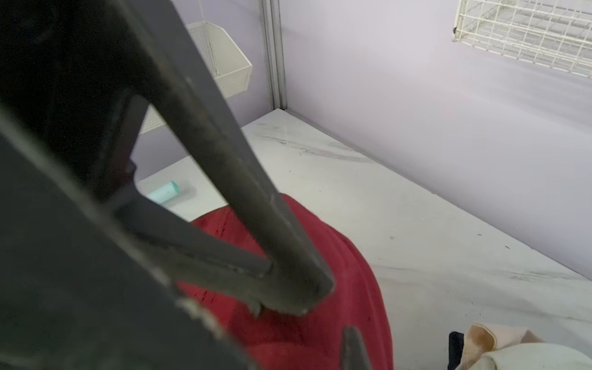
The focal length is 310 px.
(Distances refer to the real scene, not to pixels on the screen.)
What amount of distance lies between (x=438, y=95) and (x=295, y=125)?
0.351m

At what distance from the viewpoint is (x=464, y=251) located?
1.530 feet

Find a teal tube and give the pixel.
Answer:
(163, 192)

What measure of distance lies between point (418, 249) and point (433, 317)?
101 mm

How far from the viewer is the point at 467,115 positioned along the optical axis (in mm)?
461

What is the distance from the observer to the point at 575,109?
349 millimetres

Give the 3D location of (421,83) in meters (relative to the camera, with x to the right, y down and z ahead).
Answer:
(0.213, -0.161, 0.497)

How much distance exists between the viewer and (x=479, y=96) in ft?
1.421

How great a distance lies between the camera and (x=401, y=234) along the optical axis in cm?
50.0

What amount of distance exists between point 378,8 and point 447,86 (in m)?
0.168

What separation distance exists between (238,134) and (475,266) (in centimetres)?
48.8

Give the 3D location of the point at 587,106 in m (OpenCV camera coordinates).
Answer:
(0.361, -0.090, 0.339)

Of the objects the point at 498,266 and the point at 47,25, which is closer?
the point at 47,25

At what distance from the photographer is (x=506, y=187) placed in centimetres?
46.6

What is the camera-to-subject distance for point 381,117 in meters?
0.597

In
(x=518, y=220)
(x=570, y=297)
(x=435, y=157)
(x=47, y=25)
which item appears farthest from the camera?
(x=435, y=157)

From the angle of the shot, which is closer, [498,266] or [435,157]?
[498,266]

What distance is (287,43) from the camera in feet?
2.345
